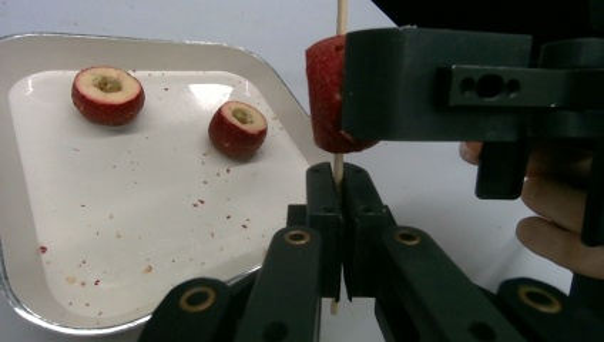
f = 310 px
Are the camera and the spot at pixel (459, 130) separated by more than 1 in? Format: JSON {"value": true}
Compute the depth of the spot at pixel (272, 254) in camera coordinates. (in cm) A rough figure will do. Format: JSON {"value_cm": 6}
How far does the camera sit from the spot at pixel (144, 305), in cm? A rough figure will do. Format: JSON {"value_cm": 11}
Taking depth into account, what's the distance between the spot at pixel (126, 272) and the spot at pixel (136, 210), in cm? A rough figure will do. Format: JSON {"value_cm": 3}
